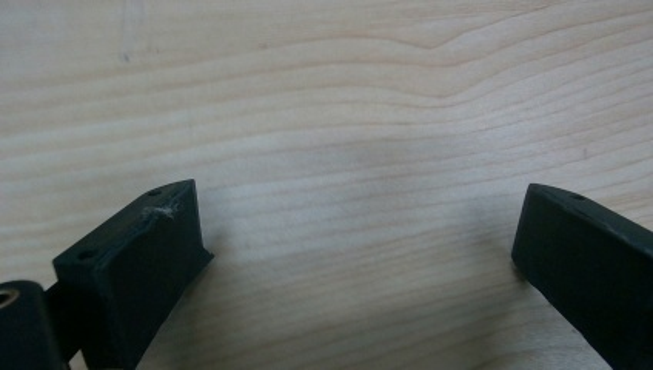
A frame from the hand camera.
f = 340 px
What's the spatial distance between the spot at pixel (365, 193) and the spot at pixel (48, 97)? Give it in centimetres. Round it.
12

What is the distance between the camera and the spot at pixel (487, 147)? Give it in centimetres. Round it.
11

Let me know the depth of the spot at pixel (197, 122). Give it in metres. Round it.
0.12

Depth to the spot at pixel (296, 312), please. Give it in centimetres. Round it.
9

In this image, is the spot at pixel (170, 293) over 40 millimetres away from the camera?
yes

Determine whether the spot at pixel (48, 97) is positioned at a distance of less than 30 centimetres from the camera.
yes

